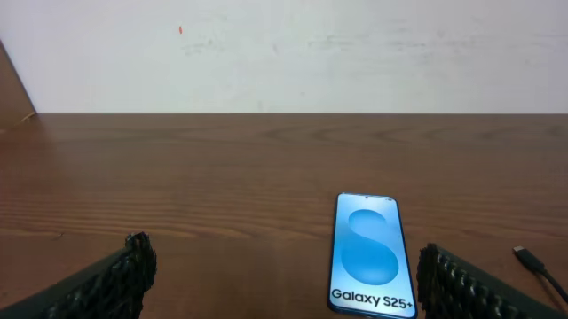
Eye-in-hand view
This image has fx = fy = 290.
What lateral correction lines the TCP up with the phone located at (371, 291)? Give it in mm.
75 to the right
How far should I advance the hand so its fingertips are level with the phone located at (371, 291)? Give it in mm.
105
